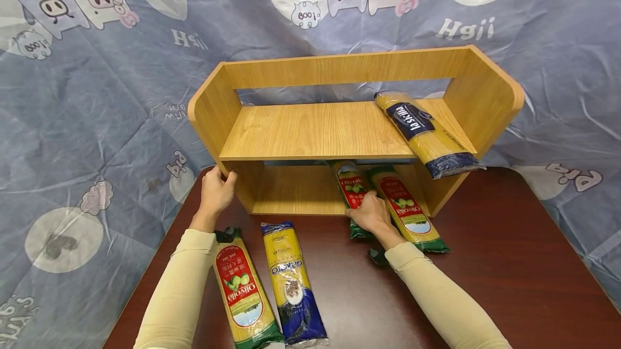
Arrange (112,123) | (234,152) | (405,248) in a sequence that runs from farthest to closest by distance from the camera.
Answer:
(112,123)
(234,152)
(405,248)

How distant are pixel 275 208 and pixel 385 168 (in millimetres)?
355

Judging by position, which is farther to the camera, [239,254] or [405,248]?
[239,254]

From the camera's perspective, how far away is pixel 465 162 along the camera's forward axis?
1.138 ft

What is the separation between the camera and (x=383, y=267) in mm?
526

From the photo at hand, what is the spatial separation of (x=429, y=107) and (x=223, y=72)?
1.488 ft

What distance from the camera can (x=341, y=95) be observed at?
0.548 m

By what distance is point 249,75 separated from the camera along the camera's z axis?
502 millimetres

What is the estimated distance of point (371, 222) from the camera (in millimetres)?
477

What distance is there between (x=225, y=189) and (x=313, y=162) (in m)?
0.467

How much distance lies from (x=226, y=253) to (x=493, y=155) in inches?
31.57

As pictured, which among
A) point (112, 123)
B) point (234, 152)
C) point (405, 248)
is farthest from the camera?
point (112, 123)

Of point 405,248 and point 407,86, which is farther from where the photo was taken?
point 407,86

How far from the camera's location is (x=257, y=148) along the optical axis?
46.7 cm

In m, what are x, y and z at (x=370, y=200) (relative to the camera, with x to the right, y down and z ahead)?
(0.150, 0.064, 0.516)

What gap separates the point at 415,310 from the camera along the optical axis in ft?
1.543

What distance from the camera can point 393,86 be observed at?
1.828 feet

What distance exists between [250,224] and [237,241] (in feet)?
0.250

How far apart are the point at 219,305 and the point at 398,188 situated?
53.9 cm

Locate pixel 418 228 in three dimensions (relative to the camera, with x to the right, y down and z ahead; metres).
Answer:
(0.271, 0.142, 0.545)

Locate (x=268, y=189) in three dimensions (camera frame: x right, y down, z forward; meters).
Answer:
(-0.110, 0.052, 0.711)

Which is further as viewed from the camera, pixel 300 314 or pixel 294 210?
pixel 294 210

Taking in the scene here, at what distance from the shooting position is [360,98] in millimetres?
555
